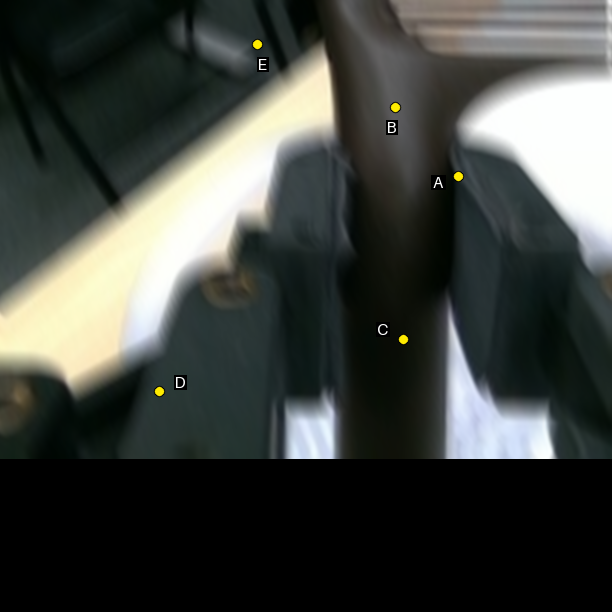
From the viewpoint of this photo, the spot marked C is 4.0in away.
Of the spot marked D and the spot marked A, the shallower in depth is the spot marked D.
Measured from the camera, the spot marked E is 62.1in away.
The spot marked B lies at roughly 3.8in from the camera.
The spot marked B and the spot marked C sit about 1.5in from each other.
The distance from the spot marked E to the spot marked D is 62.9in.
